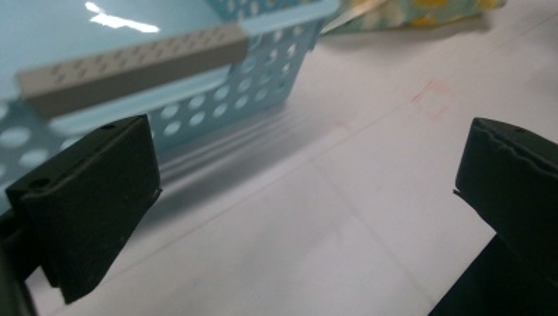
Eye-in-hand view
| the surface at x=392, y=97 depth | 25.0 cm |
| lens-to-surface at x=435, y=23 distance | 31.4 cm |
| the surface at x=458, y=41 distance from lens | 31.4 cm |
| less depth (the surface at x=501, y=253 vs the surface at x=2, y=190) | the surface at x=2, y=190 |
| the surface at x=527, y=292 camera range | 17.7 cm |
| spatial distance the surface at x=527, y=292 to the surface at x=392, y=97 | 15.9 cm |
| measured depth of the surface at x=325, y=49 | 26.7 cm |
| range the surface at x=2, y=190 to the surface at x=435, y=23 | 36.7 cm |
